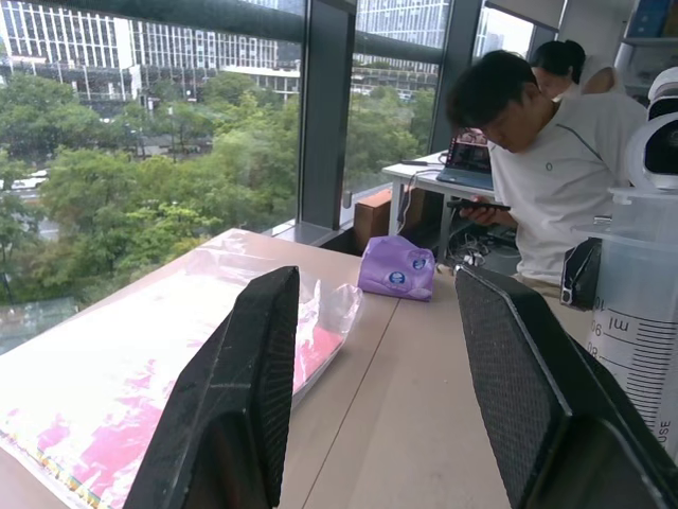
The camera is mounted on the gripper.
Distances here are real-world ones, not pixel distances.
Please give distance of point x=90, y=429 from point x=252, y=129. Roughly is fine.
Answer: Approximately 102 centimetres
How far is point x=90, y=429 from me, looking through this camera? Roughly is fine.
Answer: Approximately 35 centimetres
distance from camera to point x=81, y=325? Roughly is fine.
Answer: Approximately 47 centimetres
